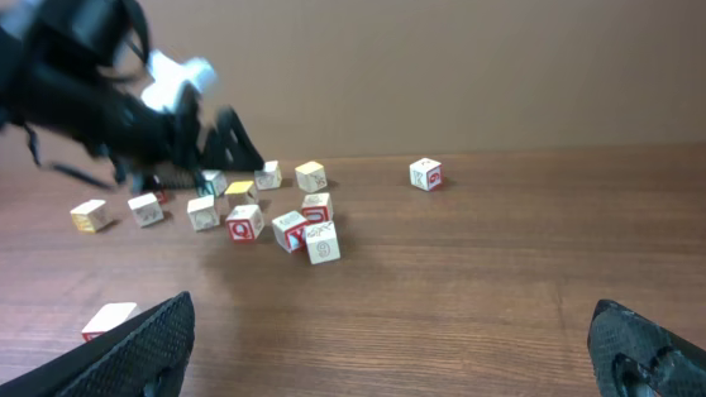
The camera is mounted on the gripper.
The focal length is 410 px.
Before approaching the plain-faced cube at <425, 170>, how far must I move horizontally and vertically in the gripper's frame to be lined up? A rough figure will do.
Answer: right by 40 mm, down by 147 mm
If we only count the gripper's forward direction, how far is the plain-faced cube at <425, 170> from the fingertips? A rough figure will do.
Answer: ~402 mm
